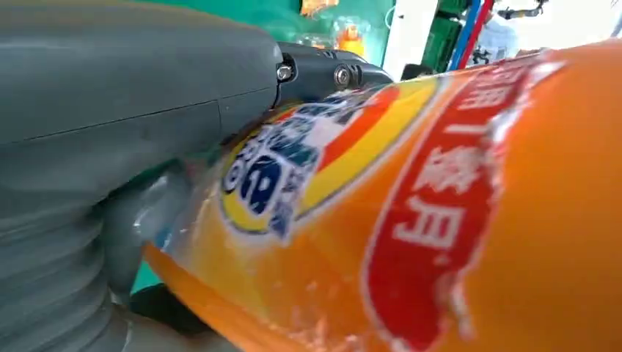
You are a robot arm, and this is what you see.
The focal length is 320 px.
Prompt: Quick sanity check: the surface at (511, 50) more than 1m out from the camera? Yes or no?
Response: Yes

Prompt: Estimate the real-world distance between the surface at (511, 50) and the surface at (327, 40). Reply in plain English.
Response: Roughly 2.20m in a straight line.

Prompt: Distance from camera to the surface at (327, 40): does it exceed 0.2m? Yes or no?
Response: Yes

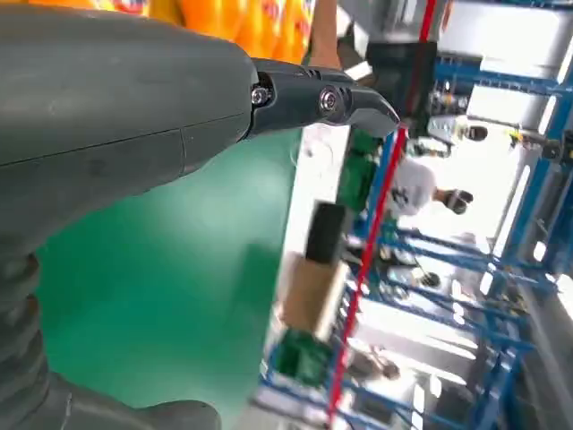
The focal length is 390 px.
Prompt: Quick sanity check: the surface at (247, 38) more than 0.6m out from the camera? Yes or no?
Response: No

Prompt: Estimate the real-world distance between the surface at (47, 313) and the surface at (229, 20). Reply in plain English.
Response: Roughly 0.33m in a straight line.

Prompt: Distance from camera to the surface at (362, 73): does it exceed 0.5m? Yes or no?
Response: Yes

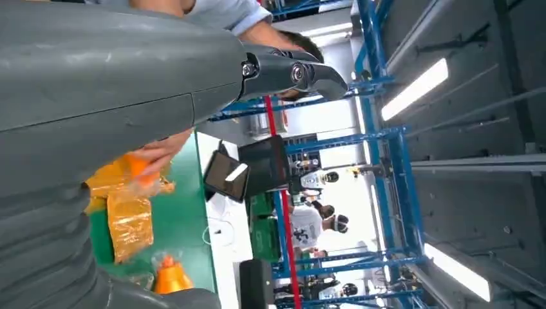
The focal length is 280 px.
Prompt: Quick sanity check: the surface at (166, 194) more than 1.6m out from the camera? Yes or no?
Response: No

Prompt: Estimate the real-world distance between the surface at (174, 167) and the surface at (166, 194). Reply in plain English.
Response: Roughly 0.09m in a straight line.

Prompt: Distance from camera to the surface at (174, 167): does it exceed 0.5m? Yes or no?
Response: Yes

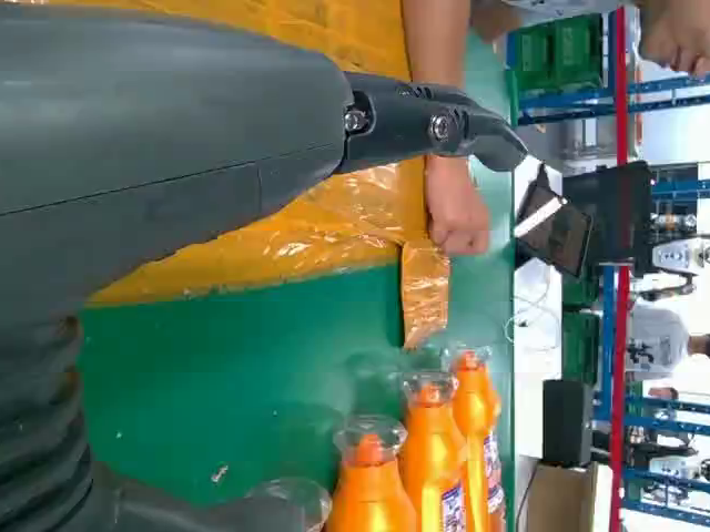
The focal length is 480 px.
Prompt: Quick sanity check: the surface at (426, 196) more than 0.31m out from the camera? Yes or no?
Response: Yes

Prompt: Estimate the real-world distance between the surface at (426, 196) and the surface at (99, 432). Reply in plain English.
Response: Roughly 0.38m in a straight line.

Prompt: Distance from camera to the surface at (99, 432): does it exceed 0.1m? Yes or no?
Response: Yes

